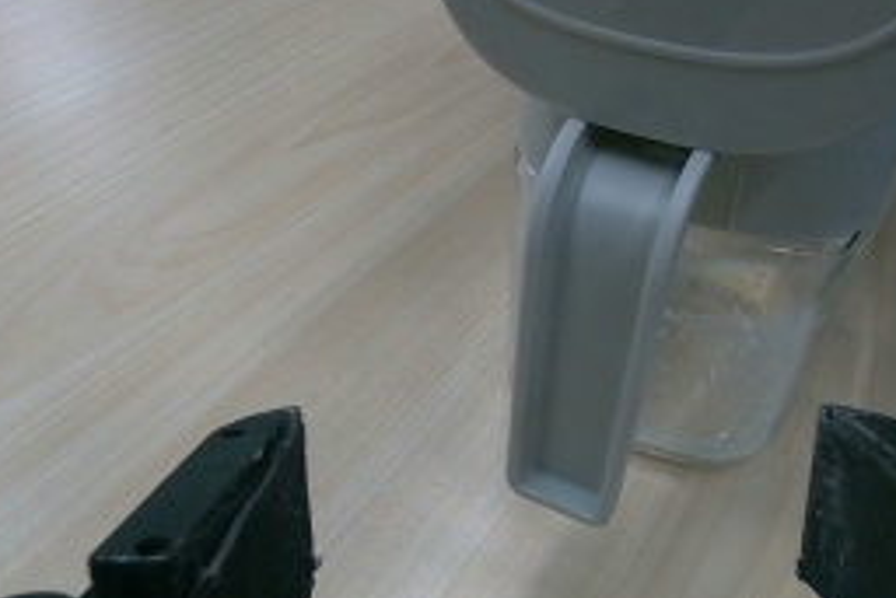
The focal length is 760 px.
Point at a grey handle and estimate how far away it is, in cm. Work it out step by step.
Pixel: (621, 180)
Opposite edges: (523, 303), (652, 338)
Size in pixels = √((652 - 523)² + (338 - 303)²) = 134 px
Actual size ≈ 2.1 cm
Depth = focal length · actual size / size in pixels = 760 · 2.1 / 134 = 11.9 cm
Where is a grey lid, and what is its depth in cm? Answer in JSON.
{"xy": [726, 64], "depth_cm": 9.7}
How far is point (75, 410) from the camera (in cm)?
19.4
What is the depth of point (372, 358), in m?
0.21
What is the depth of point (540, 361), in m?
0.13
